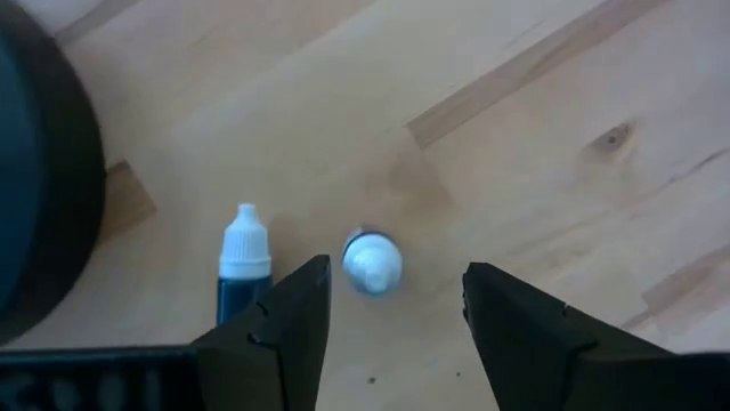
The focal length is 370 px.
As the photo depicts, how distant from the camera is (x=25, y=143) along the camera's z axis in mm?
108

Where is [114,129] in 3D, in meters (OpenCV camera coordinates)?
(-0.094, -0.029, 0.135)

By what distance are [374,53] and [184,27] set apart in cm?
7.0

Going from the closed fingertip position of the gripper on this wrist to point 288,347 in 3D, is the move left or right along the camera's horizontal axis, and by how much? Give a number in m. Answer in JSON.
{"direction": "left", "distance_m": 0.024}

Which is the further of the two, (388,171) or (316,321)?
(388,171)

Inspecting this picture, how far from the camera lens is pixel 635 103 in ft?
0.48

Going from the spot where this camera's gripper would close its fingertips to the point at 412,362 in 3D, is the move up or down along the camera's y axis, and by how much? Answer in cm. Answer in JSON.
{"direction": "down", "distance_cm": 4.3}

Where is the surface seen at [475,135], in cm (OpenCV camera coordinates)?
(4.1, -2.9, 14.3)

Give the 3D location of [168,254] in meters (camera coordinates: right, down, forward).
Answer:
(-0.076, 0.017, 0.140)

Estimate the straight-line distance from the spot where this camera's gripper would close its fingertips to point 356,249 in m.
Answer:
0.03

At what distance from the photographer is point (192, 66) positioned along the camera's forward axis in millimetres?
135

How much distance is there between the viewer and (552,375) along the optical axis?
65mm

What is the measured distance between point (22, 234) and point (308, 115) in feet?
0.32

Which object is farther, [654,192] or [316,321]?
[654,192]

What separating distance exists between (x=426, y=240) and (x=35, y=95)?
5.32 inches

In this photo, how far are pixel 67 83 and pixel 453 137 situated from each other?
0.14 metres

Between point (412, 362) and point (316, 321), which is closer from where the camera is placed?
point (316, 321)

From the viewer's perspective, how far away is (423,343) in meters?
0.15

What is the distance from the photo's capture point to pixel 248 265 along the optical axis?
12.5 cm

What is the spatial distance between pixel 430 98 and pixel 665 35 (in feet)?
0.32

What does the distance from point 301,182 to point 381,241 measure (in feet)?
0.12

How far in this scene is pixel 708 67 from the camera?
0.15 metres

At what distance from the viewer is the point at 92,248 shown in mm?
138

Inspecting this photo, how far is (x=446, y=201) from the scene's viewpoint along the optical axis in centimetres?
14.4

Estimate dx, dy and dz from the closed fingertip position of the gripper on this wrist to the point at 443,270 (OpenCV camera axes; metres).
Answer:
(0.019, 0.005, 0.036)
